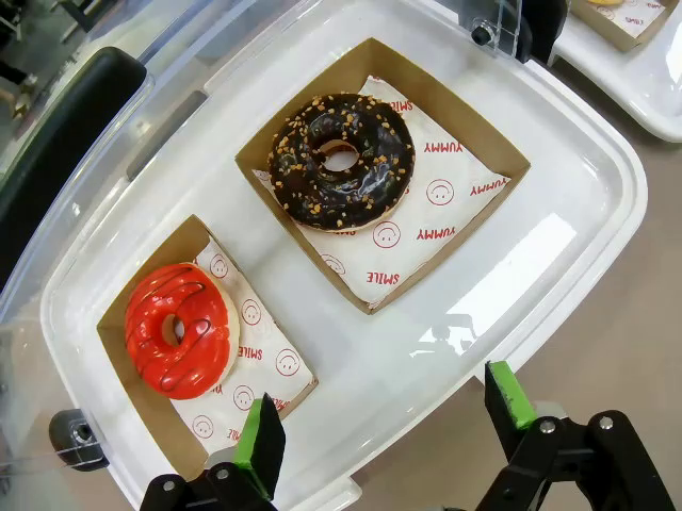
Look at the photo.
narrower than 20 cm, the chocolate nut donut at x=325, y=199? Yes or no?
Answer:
Yes.
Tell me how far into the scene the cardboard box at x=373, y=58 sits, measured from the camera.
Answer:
About 24.3 cm.
